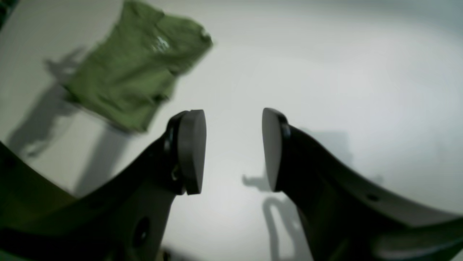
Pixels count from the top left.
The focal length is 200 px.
(1) Planning a pinch grasp: is the cloth at column 156, row 42 narrower than the 500 mm finger gap? Yes or no?
Solution: yes
